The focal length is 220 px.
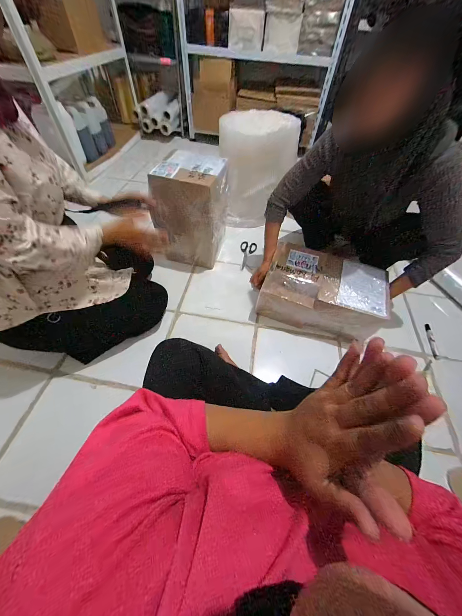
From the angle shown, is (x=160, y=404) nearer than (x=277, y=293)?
Yes

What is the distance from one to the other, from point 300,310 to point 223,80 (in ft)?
6.18

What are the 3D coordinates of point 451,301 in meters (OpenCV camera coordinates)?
(0.955, -0.028, 0.961)

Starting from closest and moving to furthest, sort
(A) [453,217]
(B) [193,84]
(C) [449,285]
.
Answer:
1. (A) [453,217]
2. (C) [449,285]
3. (B) [193,84]

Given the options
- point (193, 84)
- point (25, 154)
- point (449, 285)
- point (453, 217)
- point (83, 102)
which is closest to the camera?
point (25, 154)

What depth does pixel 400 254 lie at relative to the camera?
74.4 centimetres

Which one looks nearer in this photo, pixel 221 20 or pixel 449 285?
pixel 449 285

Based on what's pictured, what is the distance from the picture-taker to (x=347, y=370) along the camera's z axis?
0.682 ft

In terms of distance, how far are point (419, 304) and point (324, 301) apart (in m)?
0.71

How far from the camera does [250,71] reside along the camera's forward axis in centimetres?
153.8

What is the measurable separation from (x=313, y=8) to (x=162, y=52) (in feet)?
3.24

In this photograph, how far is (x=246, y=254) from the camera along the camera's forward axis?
1.09 meters

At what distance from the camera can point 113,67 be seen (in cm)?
154.1

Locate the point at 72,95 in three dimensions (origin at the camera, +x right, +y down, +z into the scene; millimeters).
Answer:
(-898, -1207, 1259)

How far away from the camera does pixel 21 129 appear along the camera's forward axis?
0.45 metres

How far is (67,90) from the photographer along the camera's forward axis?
1.23 metres

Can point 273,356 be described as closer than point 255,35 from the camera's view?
Yes

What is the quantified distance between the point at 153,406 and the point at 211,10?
2.26 metres

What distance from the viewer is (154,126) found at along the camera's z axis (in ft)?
5.88

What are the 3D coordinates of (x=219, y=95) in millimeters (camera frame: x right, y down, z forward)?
(-85, -1606, 1680)

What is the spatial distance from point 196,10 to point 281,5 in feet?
1.71

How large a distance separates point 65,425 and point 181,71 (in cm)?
227.4

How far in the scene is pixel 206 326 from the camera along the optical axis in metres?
0.89
